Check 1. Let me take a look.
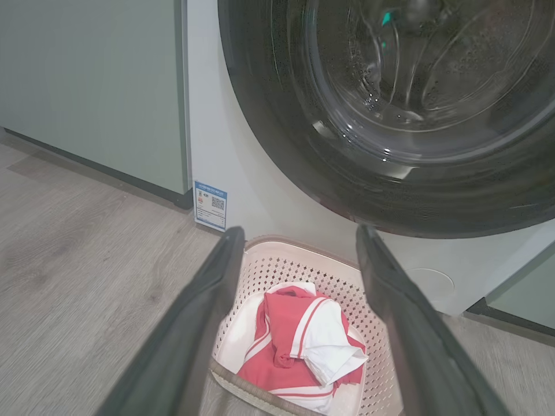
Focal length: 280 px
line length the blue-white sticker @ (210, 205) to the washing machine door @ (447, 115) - 18.1 inches
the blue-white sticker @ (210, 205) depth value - 24.2 inches
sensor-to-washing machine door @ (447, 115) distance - 14.8 inches
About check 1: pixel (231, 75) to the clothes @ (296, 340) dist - 14.7 inches
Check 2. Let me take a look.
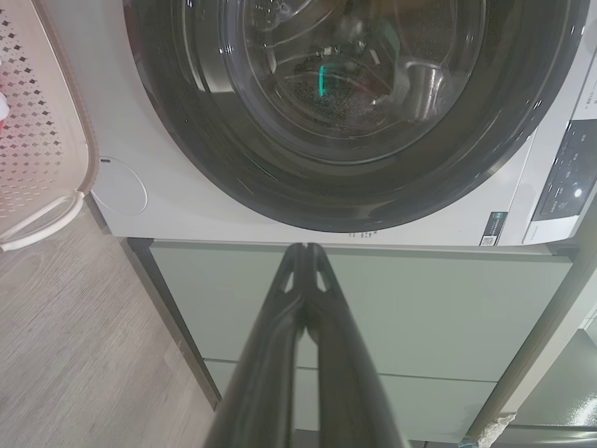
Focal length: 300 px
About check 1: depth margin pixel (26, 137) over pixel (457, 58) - 15.9 inches
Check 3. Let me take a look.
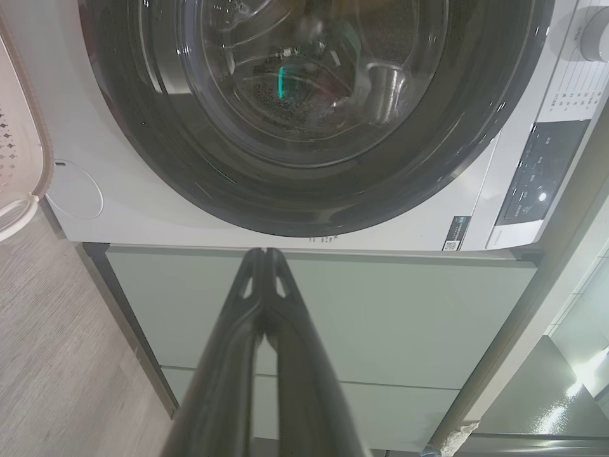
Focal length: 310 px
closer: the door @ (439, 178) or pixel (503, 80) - Pixel (503, 80)
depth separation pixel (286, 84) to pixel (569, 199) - 3.2 inches
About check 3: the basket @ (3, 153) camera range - 14.7 inches
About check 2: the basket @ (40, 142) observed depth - 16.9 inches
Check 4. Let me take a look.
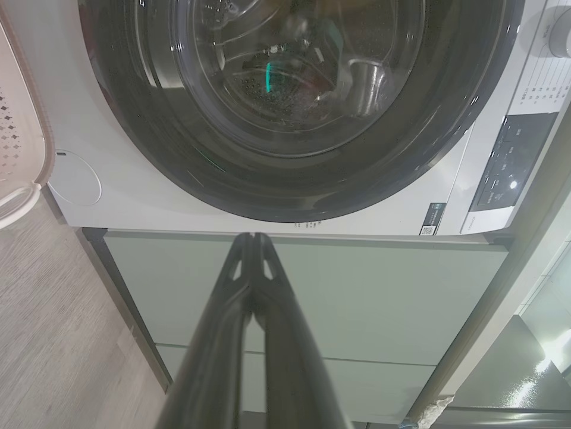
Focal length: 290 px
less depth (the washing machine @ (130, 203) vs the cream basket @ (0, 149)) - The cream basket
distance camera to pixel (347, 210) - 18.4 inches
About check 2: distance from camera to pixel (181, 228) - 23.2 inches
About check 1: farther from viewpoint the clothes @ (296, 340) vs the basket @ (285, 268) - The basket
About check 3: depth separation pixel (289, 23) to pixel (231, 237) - 5.5 inches
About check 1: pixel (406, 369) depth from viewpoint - 2.3 inches
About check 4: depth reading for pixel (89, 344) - 26.7 inches
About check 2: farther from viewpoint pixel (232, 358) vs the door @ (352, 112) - Pixel (232, 358)
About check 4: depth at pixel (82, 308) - 26.0 inches
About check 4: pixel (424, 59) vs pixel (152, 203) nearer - Pixel (424, 59)
